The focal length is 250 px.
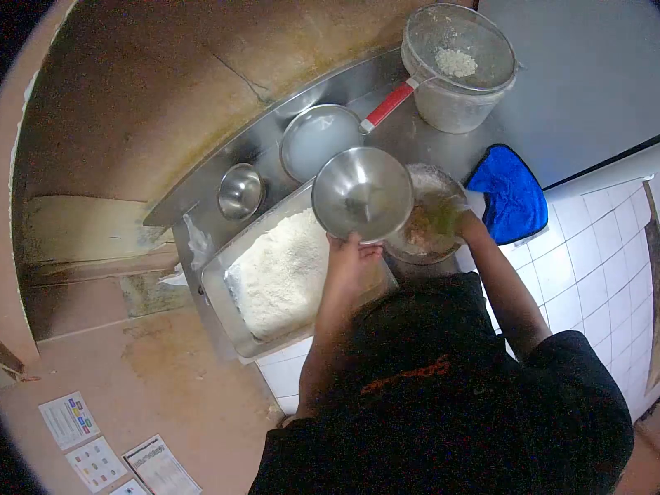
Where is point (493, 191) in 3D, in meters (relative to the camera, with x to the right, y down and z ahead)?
(0.411, -0.145, 0.533)

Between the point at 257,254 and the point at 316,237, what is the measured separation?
20.2 centimetres

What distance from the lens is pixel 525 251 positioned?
47.16 inches

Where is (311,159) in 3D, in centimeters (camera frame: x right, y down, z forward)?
(-4.9, -22.5, 62.2)

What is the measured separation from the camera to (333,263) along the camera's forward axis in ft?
1.43

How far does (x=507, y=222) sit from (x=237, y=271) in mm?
806

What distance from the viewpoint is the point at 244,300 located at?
0.78 m

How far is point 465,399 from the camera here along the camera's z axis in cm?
33.4

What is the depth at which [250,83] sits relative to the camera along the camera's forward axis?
1.543 feet

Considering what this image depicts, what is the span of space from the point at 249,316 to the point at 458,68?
90.2 cm

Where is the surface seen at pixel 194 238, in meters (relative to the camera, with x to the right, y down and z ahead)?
(-0.488, -0.034, 0.818)

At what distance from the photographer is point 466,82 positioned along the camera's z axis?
39.4 centimetres

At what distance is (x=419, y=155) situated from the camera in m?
0.61

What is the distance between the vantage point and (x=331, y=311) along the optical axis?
417 mm

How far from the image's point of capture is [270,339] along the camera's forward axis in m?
0.75

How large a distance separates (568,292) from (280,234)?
1.77 metres

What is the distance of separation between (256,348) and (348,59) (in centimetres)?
84.5

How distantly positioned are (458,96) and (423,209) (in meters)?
0.27
